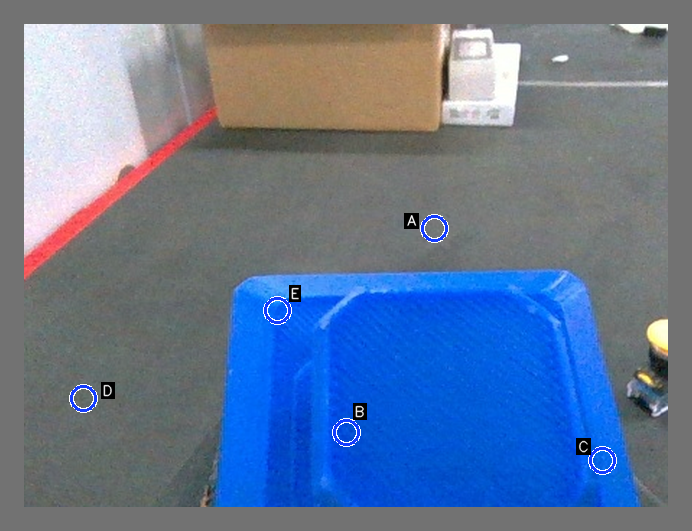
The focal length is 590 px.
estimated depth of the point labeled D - 57.3 cm
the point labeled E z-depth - 7.0 cm
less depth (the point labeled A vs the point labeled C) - the point labeled C
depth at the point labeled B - 6.2 cm
